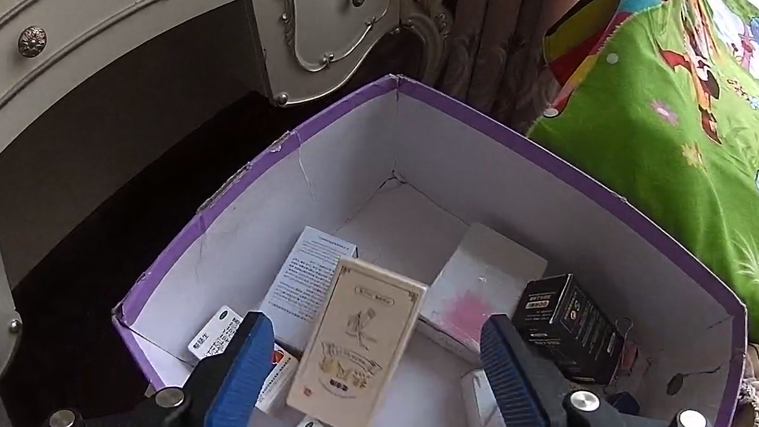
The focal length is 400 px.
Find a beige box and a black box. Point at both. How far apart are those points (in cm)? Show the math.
Beige box: at (365, 322), depth ≈ 23.6 cm
Black box: at (556, 317), depth ≈ 21.7 cm
Offset in the image plane ≈ 11.4 cm
Depth offset = 23.6 - 21.7 = 1.9 cm
Total distance = sqrt(offset in the image plane^2 + depth offset^2) = sqrt(11.4^2 + 1.9^2) = 11.6 cm
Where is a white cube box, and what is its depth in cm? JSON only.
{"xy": [463, 167], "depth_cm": 28.8}
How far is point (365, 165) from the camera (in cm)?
31.3
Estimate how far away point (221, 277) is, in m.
0.242
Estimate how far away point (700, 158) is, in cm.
22.2
